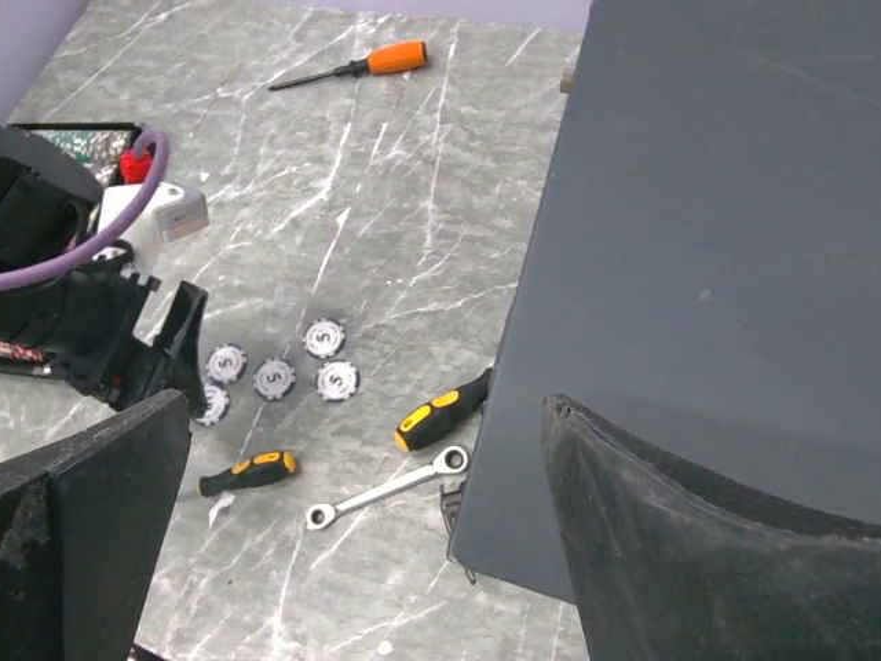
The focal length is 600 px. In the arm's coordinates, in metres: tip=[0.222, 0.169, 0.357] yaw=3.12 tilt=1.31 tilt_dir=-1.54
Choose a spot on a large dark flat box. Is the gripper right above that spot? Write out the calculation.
Large dark flat box: pixel (752, 277)
Spot straight below the gripper: (474, 539)
Error right in the picture ≈ 0.112 m
Error up in the picture ≈ 0.044 m
Picture right, in the arm's axes = (cos(yaw), sin(yaw)) = (cos(3.12), sin(3.12)) = (-1.000, 0.022)
Picture up, in the arm's axes = (-sin(yaw), cos(yaw)) = (-0.022, -1.000)
Move = error right * picture right + error up * picture up = 0.112 * (-1.000, 0.022) + 0.044 * (-0.022, -1.000) = (-0.113, -0.042) m
New position = tip + move = (0.222, 0.169) + (-0.113, -0.042) = (0.109, 0.127) m
Distance to move = sqrt((-0.113)^2 + (-0.042)^2) = 0.121 m
Lined up (within 0.02 m)? 0.121 >= 0.02, so no
